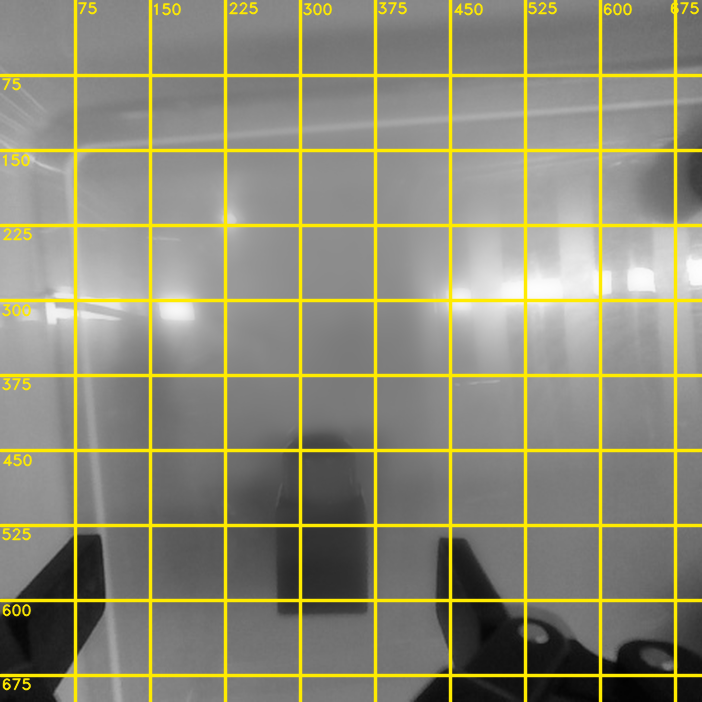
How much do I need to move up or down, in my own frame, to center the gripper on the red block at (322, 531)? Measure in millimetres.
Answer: up: 4 millimeters
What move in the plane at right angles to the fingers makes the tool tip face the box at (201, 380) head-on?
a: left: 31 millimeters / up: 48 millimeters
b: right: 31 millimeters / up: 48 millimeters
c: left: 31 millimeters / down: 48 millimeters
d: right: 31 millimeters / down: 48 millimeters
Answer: a
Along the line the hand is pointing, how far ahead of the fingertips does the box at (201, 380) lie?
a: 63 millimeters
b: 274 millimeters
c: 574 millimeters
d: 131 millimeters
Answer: a
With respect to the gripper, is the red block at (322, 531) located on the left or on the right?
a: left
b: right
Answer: b
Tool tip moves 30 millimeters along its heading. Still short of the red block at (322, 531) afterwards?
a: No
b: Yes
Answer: a
